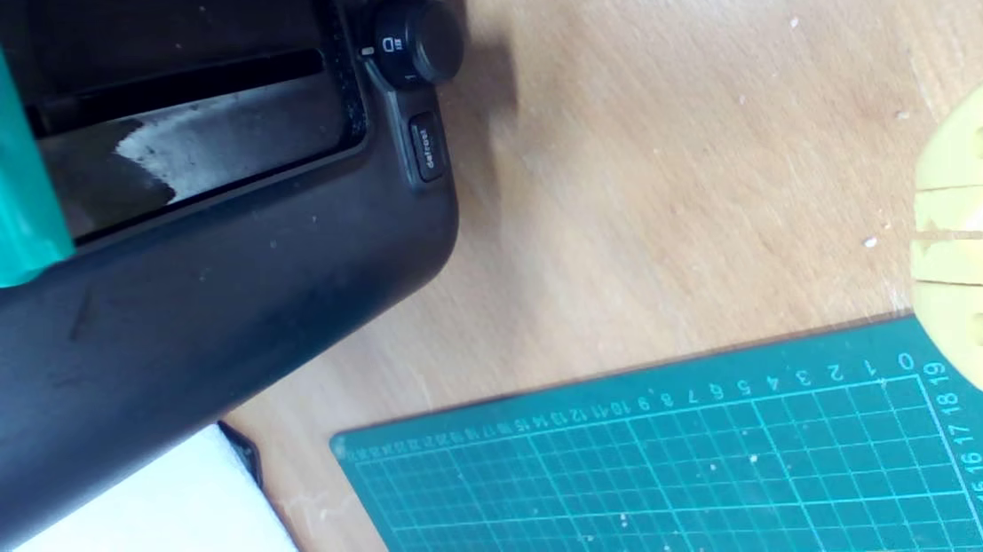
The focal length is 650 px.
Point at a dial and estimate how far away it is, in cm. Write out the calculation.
Pixel: (417, 41)
Edge pixels: (373, 46), (462, 39)
Apparent size = sqrt((462 - 373)^2 + (46 - 39)^2) = 89 px
Physical size ≈ 3.8 cm
Depth = focal length * physical size / apparent size = 650 * 3.8 / 89 = 27.8 cm
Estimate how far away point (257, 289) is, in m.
0.23
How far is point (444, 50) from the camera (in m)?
0.27
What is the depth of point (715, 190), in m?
0.28
